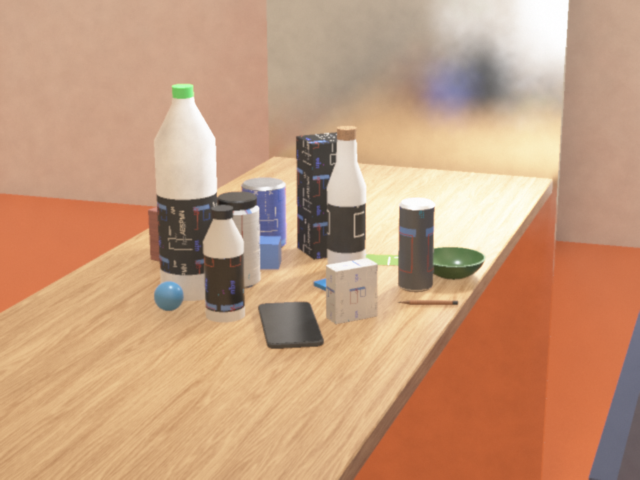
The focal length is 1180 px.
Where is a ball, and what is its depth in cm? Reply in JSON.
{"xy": [168, 296], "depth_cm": 167.4}
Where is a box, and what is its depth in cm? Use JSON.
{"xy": [351, 291], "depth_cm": 164.1}
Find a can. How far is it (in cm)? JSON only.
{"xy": [416, 244], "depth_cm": 174.3}
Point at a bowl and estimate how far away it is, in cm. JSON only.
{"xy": [456, 262], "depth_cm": 187.4}
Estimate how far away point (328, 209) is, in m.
1.821
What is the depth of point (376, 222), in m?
2.124
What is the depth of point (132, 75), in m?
5.438
